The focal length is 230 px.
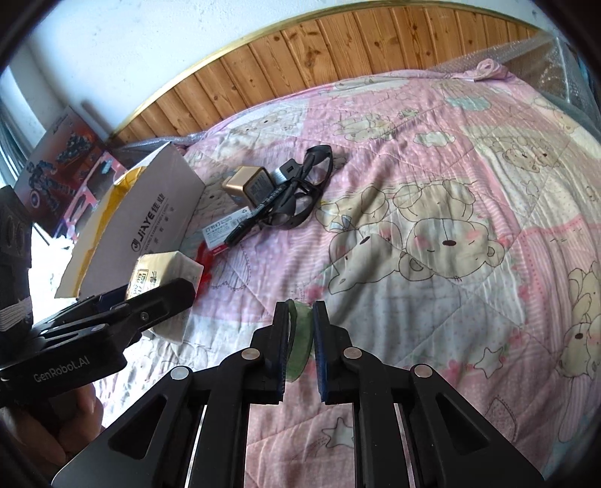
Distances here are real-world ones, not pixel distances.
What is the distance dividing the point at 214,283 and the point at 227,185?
0.442ft

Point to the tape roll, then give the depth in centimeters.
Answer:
(301,338), 12.6 centimeters

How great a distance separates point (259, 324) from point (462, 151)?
334 mm

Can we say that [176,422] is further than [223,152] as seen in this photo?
No

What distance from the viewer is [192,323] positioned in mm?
246

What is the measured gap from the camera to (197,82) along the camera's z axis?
1.655 ft

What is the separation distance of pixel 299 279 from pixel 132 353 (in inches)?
10.82

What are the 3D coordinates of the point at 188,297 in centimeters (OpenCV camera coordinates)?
(-6.5, 2.9, 12.4)

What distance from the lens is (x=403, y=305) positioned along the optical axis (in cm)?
17.2

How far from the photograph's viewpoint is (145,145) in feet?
2.181

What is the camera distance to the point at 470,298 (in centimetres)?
14.9

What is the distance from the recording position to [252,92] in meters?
0.541

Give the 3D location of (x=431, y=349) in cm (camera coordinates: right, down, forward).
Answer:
(10.2, 7.7, 14.3)

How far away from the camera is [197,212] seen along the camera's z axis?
0.383 meters

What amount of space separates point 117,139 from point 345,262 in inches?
39.71

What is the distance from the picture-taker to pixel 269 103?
555 millimetres

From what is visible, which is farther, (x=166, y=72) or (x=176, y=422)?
(x=166, y=72)

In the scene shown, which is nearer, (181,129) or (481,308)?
(481,308)
